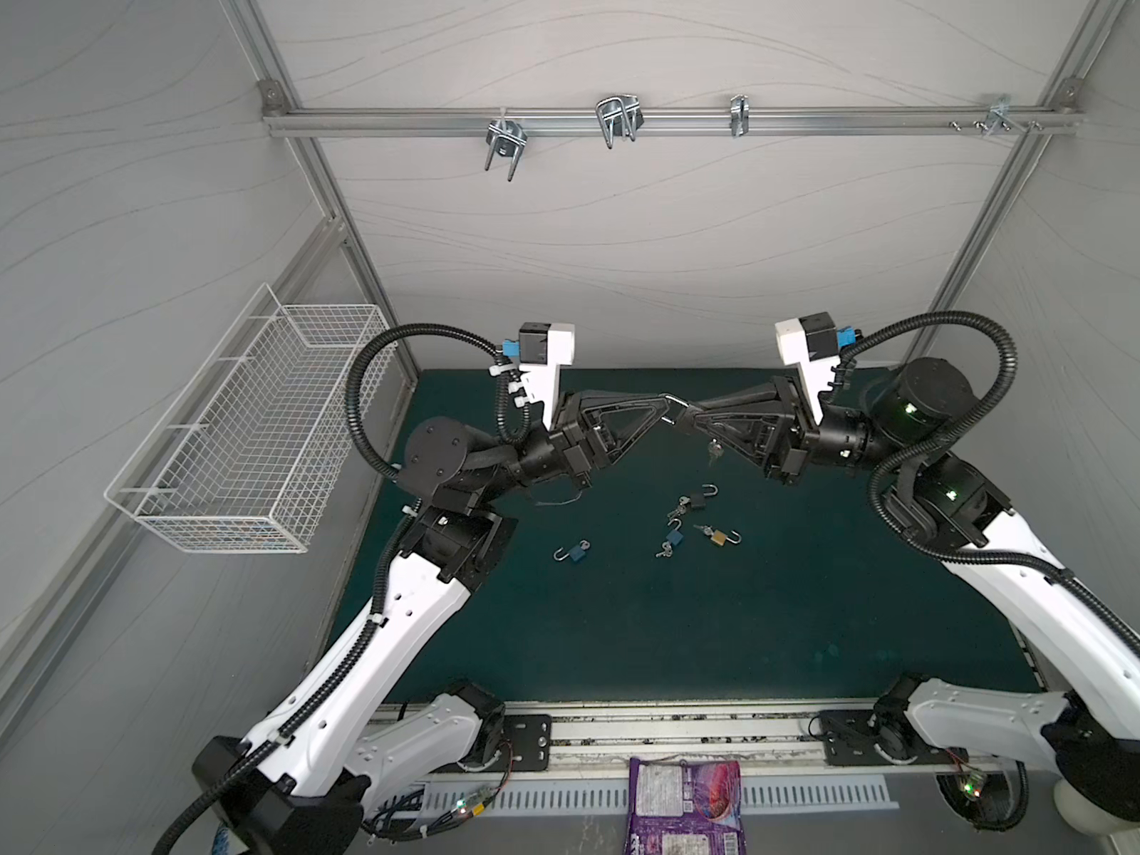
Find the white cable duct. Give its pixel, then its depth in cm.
(516, 799), 71.3 cm
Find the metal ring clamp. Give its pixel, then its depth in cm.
(737, 115), 79.4 cm
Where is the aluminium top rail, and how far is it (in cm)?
(276, 119), 78.2 cm
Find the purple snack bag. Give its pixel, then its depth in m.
(669, 803), 0.688 m
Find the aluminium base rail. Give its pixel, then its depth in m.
(585, 737), 0.765 m
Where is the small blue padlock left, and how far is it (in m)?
(560, 554), 0.939 m
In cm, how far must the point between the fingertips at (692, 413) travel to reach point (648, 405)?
4.5
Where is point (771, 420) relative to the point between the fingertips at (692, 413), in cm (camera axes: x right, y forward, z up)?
6.8, -3.3, -0.6
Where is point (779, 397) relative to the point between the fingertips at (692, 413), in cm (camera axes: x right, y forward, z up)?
7.9, -1.7, 1.4
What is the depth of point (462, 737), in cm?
61.5
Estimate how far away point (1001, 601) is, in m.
0.446
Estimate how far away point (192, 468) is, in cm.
61.4
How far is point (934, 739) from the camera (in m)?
0.622
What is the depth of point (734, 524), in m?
0.988
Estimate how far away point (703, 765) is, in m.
0.726
